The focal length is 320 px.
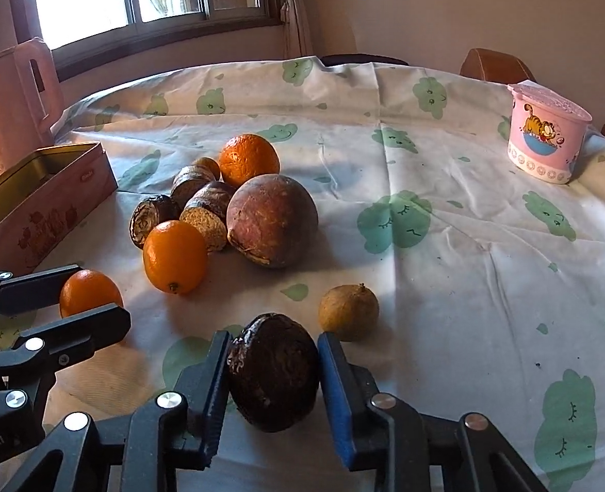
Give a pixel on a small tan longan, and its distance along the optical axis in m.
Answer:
(348,313), 0.125 m

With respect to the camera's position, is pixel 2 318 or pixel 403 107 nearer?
pixel 2 318

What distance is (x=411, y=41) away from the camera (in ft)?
6.162

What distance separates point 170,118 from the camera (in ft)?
1.217

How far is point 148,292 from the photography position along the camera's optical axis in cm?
15.9

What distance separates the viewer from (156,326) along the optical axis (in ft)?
0.467

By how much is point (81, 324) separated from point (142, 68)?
151.5 centimetres

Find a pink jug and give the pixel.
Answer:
(12, 103)

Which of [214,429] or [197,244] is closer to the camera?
[214,429]

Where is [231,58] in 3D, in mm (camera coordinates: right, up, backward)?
(-401, 1134, -1634)

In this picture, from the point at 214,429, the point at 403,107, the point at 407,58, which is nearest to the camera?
the point at 214,429

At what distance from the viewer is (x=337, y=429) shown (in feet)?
0.247

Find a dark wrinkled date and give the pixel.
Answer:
(273, 371)

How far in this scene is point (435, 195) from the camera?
0.720 feet

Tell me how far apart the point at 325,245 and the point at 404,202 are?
0.069 metres

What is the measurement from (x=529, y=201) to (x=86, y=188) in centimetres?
38.0

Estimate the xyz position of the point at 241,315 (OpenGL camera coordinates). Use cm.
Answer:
(-2.9, -3.3, -14.8)

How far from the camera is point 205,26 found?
137.9 centimetres

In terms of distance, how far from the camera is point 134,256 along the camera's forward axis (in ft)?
0.594

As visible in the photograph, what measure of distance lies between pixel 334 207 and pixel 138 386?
0.160 m
